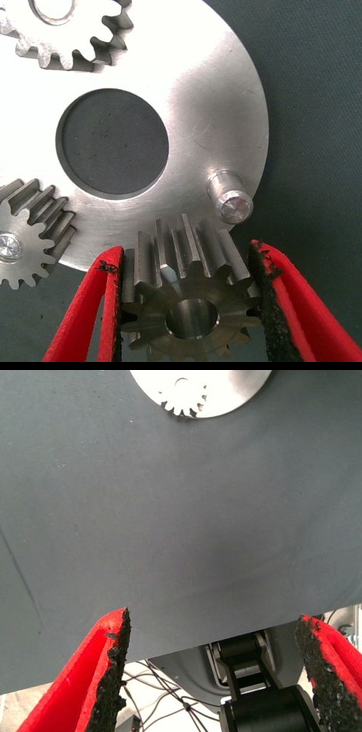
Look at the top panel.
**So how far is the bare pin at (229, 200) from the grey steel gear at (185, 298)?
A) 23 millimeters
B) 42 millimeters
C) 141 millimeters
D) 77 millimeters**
B)

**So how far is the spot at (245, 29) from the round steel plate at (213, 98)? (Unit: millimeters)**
31 millimeters

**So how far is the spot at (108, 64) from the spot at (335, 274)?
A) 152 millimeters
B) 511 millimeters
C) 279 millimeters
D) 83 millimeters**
A)

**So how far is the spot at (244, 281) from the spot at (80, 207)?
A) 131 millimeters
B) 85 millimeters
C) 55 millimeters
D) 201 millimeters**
B)

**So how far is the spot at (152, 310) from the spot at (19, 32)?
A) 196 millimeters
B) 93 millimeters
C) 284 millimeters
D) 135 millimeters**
B)

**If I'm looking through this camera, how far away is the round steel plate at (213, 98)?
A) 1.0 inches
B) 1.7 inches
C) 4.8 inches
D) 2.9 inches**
C)

